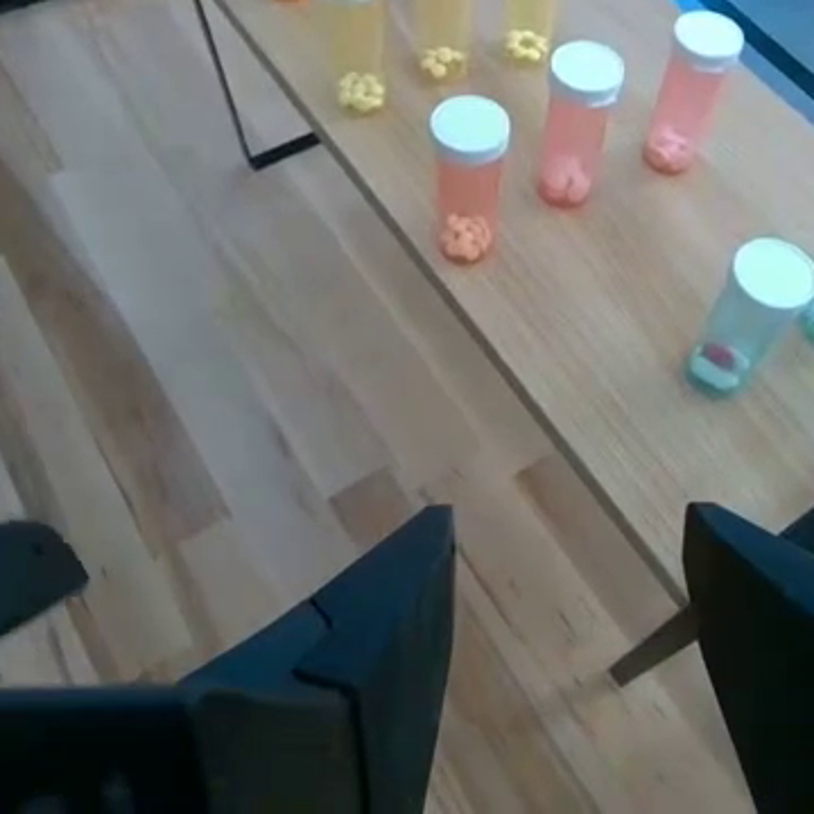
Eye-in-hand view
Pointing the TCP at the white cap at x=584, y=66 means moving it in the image up.
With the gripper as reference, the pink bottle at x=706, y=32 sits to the right.
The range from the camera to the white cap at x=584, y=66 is 26cm.
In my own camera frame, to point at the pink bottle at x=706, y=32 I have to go up.
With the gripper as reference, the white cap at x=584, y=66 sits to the right.
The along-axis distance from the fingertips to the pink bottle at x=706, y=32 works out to 21cm.
